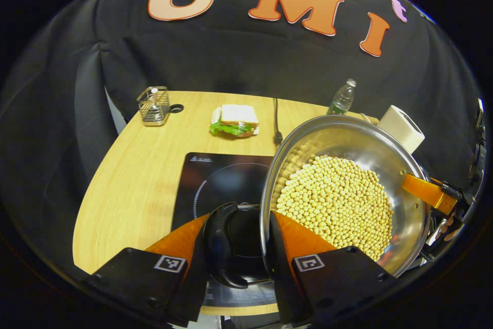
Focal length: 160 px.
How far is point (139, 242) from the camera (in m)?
0.203
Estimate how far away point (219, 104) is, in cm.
59.5
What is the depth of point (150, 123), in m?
0.439
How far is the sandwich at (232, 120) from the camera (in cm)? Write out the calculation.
Physical span ≈ 11.2 cm
Endpoints: (217, 119), (258, 122)
Span in the image = √((258 - 217)² + (122 - 119)²) = 41 px
Depth = focal length × physical span / span in the image = 160 × 11.2 / 41 = 43.7 cm
